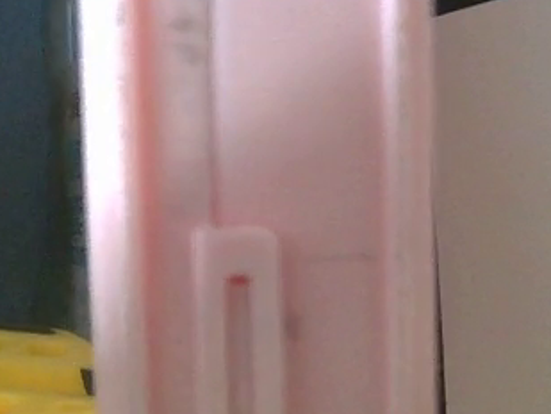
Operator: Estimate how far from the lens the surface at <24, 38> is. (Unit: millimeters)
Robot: Around 188 mm.
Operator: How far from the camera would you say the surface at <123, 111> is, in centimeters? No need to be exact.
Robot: The surface at <123, 111> sits about 6 cm away.
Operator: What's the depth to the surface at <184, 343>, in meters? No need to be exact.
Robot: Estimated at 0.06 m.
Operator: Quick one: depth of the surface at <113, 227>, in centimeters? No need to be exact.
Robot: Approximately 6 cm.
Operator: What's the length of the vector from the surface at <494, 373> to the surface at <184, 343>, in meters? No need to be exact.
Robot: 0.07 m or so.
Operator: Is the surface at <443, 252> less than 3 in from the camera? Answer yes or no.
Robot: no
